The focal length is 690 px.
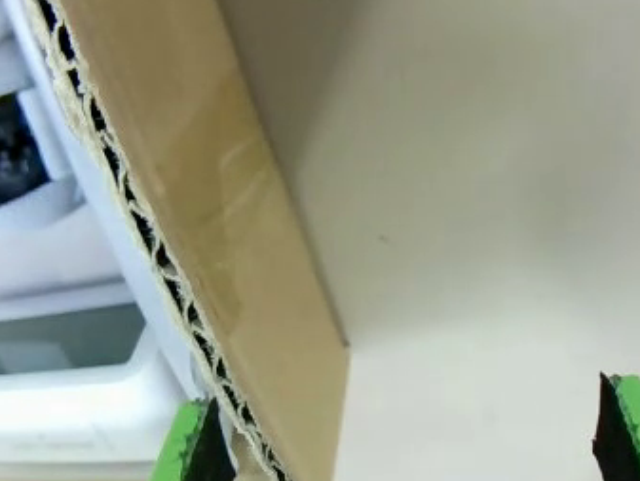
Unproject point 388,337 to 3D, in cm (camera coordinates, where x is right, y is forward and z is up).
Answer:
(3.2, 32.0, -4.5)

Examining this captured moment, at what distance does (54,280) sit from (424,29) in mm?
215

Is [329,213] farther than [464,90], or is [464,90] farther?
[329,213]

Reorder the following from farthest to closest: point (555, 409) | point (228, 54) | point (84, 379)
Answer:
point (555, 409) > point (84, 379) > point (228, 54)

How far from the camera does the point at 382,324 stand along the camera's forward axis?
315 mm

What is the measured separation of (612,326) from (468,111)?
12.6 centimetres

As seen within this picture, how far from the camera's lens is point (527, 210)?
10.76 inches

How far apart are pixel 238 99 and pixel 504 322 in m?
0.155

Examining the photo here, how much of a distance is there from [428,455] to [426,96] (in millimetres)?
204

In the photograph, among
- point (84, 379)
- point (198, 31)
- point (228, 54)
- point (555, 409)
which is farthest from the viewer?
point (555, 409)

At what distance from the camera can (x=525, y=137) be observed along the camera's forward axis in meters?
0.256

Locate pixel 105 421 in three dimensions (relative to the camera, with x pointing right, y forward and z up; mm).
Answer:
(-95, 289, -78)

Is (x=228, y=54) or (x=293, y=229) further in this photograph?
(x=293, y=229)

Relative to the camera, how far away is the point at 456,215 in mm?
280

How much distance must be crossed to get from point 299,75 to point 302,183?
47 mm

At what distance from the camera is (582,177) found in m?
0.261

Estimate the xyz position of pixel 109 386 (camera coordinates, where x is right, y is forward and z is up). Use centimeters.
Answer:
(-8.9, 27.6, -6.0)

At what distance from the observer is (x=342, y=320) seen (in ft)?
1.042

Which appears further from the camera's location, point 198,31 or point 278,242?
point 278,242

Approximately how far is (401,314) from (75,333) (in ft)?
0.504

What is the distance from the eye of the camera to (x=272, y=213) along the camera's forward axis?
10.40 inches

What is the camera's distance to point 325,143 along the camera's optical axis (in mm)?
271

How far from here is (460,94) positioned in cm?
25.1
